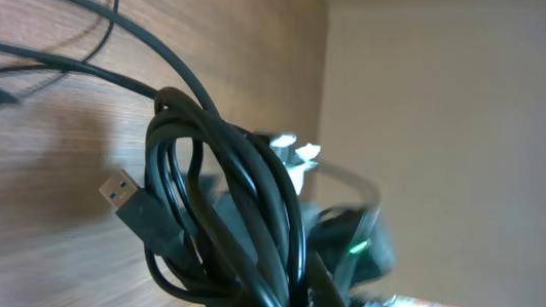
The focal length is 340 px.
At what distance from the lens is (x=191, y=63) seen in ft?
1.382

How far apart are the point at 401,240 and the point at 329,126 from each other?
365 millimetres

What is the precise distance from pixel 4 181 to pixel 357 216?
0.293 m

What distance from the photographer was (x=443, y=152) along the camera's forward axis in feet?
2.702

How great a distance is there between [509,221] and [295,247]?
90.4 cm

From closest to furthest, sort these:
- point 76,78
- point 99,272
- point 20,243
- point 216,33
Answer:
point 20,243
point 76,78
point 99,272
point 216,33

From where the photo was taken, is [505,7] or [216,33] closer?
[216,33]

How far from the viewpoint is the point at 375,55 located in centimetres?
88.0

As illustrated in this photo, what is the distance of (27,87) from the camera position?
0.847ft

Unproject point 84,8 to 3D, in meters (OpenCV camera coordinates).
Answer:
(-0.160, -0.124, 0.291)

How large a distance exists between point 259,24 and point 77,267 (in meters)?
0.441

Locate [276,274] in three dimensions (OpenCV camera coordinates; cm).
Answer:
(0.1, 2.7, 7.5)

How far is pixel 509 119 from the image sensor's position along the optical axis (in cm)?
76.3

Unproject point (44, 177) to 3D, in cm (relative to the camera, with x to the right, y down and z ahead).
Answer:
(-18.3, 1.9, 27.7)

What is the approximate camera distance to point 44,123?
0.894ft

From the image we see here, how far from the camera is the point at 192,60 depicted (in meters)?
0.423

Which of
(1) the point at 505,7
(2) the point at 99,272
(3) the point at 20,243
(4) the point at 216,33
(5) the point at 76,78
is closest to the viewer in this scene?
(3) the point at 20,243

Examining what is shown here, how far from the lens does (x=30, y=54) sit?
257 millimetres

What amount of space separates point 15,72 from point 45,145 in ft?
0.191

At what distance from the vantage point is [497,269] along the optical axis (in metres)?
0.788

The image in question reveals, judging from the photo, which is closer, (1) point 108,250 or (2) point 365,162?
(1) point 108,250

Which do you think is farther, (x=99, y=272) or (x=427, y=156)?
(x=427, y=156)

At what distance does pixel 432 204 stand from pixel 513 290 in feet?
0.896
